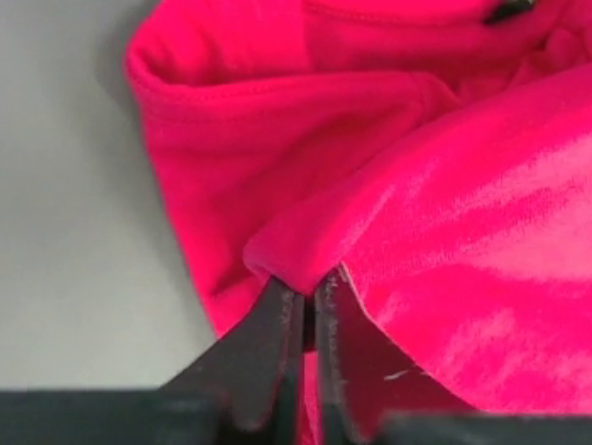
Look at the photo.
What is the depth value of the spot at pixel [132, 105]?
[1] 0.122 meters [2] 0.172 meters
[2] 0.172 meters

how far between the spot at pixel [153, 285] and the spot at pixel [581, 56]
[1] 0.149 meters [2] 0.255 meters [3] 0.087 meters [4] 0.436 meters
[1] 0.149 meters

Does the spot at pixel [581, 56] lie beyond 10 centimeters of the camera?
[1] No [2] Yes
[2] Yes

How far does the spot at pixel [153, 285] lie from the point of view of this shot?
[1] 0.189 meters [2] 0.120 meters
[1] 0.189 meters

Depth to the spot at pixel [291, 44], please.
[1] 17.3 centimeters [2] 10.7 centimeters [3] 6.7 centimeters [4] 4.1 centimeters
[1] 17.3 centimeters

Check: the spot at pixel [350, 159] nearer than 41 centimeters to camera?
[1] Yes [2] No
[1] Yes

